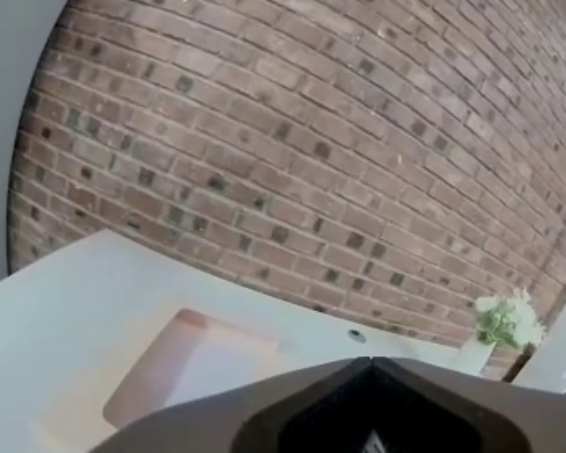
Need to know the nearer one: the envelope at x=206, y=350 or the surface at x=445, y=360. It looks like the envelope at x=206, y=350 is nearer.
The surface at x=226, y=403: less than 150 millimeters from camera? Yes.
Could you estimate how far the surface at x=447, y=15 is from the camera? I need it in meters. The surface at x=447, y=15 sits about 0.452 meters away.
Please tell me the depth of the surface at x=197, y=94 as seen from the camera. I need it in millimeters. The surface at x=197, y=94 sits about 553 millimeters away.
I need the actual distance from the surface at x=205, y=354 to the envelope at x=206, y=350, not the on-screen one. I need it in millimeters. Best guess: 8 millimeters.
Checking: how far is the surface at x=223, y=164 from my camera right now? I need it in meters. 0.591 meters or so.
